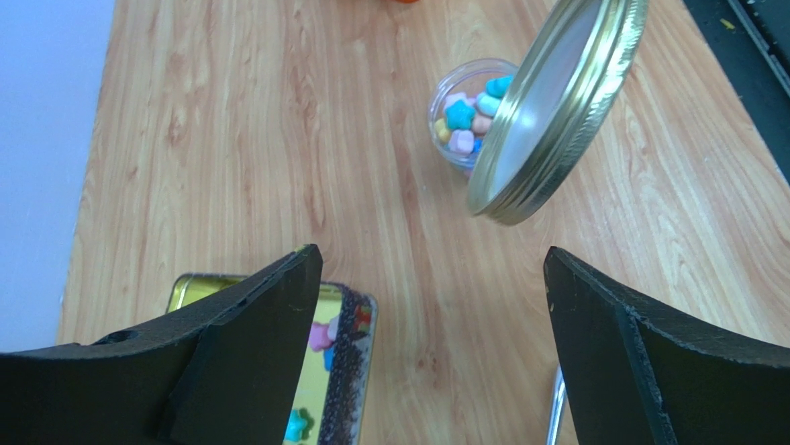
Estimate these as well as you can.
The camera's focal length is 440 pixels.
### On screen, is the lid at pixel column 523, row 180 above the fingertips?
Yes.

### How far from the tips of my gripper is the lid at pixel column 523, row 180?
Around 5.2 cm to the lid at pixel column 523, row 180.

